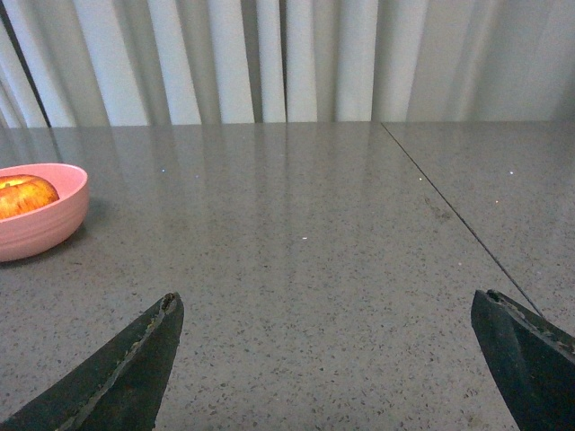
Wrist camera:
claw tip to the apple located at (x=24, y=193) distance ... 0.33 m
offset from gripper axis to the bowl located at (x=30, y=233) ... 0.22 m to the left and 0.09 m down
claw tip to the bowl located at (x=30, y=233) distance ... 0.29 m
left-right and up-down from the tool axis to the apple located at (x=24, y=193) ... 0.25 m to the left and 0.07 m down
